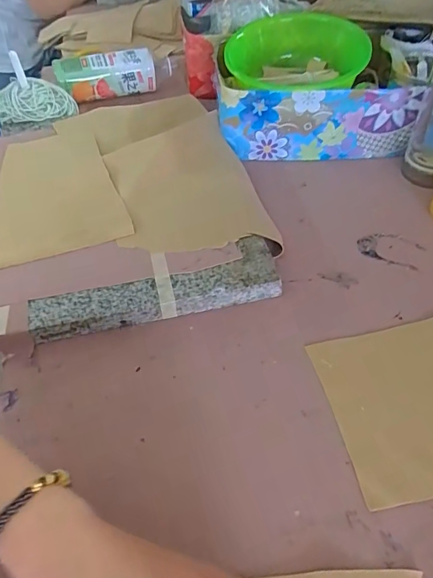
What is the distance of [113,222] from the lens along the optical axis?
49.1 centimetres

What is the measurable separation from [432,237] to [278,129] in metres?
0.24

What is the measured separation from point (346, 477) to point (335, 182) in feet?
1.26

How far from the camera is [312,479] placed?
340 millimetres

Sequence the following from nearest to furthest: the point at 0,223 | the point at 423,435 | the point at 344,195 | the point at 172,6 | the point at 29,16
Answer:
1. the point at 423,435
2. the point at 0,223
3. the point at 344,195
4. the point at 172,6
5. the point at 29,16

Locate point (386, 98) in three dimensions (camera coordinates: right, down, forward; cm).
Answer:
(21.5, -24.1, 55.9)

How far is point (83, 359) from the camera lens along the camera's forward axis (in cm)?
41.3

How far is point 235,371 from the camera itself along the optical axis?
1.327 ft

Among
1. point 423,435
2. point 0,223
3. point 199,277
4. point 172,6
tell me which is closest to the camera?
point 423,435

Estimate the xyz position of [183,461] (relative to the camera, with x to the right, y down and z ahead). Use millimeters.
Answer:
(-26, 137, 351)

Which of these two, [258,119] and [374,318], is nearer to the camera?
[374,318]

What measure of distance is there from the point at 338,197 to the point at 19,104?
46.9cm

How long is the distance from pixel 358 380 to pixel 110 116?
0.52 meters

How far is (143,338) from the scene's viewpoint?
1.404 ft

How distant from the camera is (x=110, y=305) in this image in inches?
16.74

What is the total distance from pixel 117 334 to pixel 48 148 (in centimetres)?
32.0

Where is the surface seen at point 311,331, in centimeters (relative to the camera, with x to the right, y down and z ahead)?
(9.3, 4.1, 43.1)

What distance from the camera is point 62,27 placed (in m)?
0.97

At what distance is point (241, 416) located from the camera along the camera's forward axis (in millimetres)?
376

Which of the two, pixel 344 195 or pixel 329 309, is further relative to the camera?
pixel 344 195

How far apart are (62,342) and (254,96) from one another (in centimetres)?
37.8

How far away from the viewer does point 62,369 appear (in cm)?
40.7

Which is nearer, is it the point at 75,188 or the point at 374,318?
the point at 374,318
